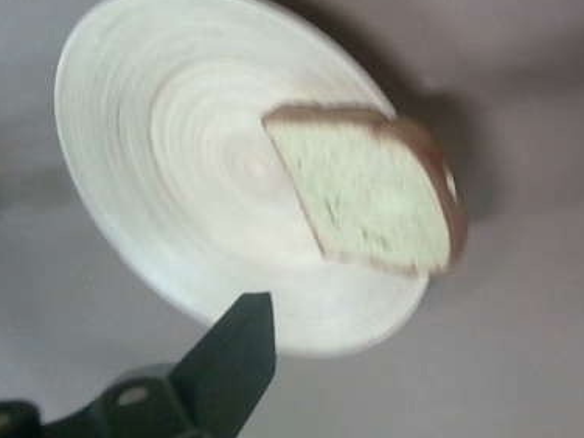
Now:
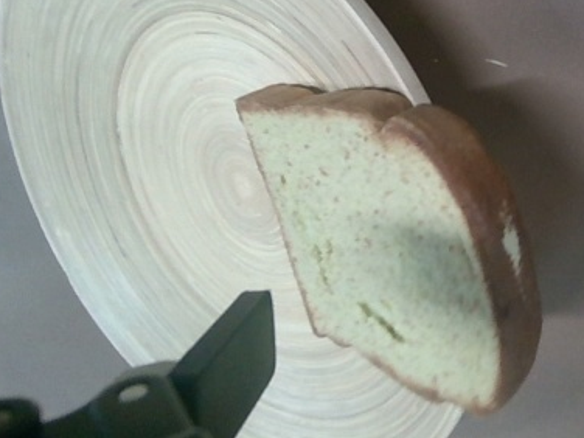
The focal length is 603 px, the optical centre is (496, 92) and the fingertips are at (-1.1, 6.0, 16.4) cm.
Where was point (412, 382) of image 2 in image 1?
[402, 267]
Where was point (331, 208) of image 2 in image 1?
[340, 179]
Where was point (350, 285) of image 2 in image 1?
[353, 222]
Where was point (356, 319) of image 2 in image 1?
[357, 242]
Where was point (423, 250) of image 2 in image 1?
[403, 196]
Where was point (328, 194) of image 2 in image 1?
[338, 171]
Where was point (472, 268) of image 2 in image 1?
[433, 200]
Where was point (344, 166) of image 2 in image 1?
[350, 153]
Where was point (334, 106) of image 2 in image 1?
[343, 120]
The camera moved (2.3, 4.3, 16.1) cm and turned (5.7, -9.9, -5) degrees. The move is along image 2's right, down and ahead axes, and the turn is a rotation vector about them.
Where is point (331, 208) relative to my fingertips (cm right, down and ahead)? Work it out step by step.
In image 1: (340, 179)
Lens distortion: small
Without the rotation = (340, 179) rotated by (-5.7, 9.9, 5) degrees = (436, 228)
Disparity in x = 436 - 331 = 105 px
Pixels from centre = 436 - 496 = -60 px
Depth = (focal length * move right - pixels from centre * move ahead) / disparity = (603 * 2.3 - (-60) * 16.1) / 105 = (1386.9 - (-966)) / 105 = 2352.9 / 105 = 22.4 cm
Right of the camera = (x - centre x) * depth / focal length = (331 - 496) * 22.4 / 603 = -6.1 cm
Down from the camera = (y - centre y) * depth / focal length = (208 - 92) * 22.4 / 603 = 4.3 cm
Offset = (right, down, depth) - fingertips = (-6.1, 4.3, 22.4) - (-1.1, 6.0, 16.4) = (-5.0, -1.7, 6.0) cm
Between the fingers? no
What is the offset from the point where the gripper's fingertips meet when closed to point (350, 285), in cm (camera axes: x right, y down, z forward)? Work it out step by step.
In image 1: (353, 222)
Lens distortion: small
Without the rotation = (353, 222) rotated by (-5.7, 9.9, 5) degrees = (444, 273)
Disparity in x = 444 - 350 = 94 px
Pixels from centre = 444 - 496 = -52 px
Depth = (focal length * move right - pixels from centre * move ahead) / disparity = (603 * 2.3 - (-52) * 16.1) / 94 = (1386.9 - (-837.2)) / 94 = 2224.1 / 94 = 23.7 cm
Right of the camera = (x - centre x) * depth / focal length = (350 - 496) * 23.7 / 603 = -5.7 cm
Down from the camera = (y - centre y) * depth / focal length = (285 - 92) * 23.7 / 603 = 7.6 cm
Offset = (right, down, depth) - fingertips = (-5.7, 7.6, 23.7) - (-1.1, 6.0, 16.4) = (-4.6, 1.6, 7.3) cm
Between the fingers? no
